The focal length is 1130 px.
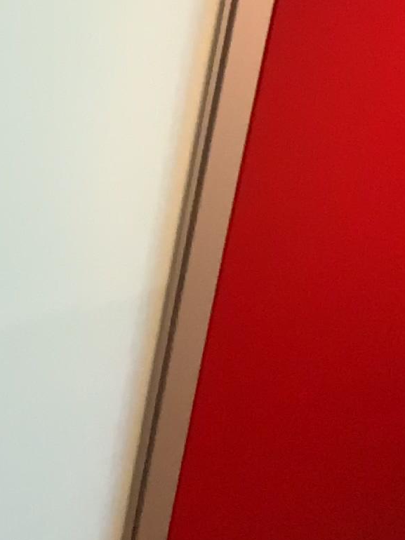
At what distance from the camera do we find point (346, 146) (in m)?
1.12

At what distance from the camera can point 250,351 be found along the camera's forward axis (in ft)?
3.70

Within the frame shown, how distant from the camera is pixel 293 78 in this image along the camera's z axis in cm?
100

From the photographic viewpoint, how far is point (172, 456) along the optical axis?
3.58 ft

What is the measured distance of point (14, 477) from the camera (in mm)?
936

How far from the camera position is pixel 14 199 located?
0.81 meters

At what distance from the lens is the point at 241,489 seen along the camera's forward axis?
123 centimetres

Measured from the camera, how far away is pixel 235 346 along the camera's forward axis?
1102 mm

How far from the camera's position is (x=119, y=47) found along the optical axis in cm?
82
